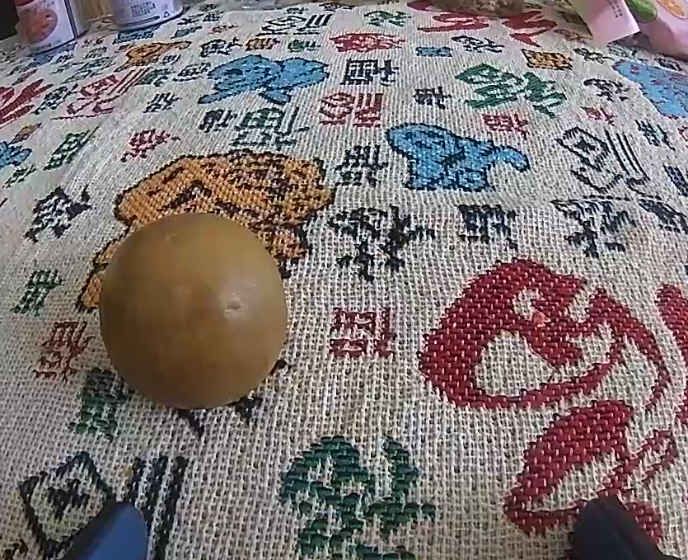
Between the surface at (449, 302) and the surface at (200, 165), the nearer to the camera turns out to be the surface at (449, 302).
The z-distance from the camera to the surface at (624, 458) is 0.110m.
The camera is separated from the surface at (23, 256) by 0.179m.
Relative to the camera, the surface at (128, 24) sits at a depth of 0.388m.
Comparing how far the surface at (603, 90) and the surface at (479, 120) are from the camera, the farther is the surface at (603, 90).
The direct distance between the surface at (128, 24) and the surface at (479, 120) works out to 0.341m.
